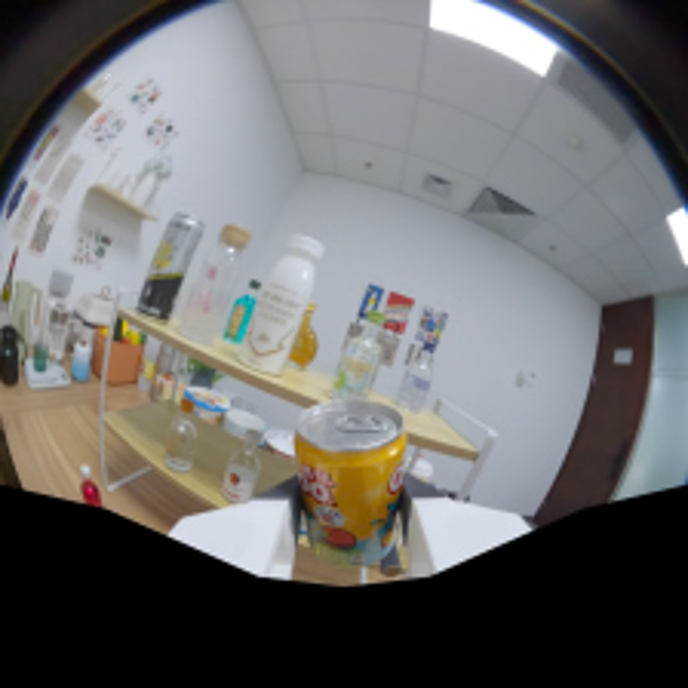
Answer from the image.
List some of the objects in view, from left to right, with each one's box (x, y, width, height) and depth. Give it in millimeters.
black tall can: [138, 212, 68, 107], 274 mm
clear bottle: [150, 344, 25, 58], 688 mm
clear bottle: [166, 399, 31, 74], 265 mm
clear bottle: [178, 224, 74, 120], 273 mm
clear bottle: [221, 430, 40, 74], 260 mm
teal bottle: [224, 280, 37, 64], 377 mm
white plastic bottle: [240, 233, 82, 142], 259 mm
clear bottle: [289, 304, 30, 65], 372 mm
clear bottle: [332, 310, 52, 89], 254 mm
clear bottle: [396, 347, 37, 65], 350 mm

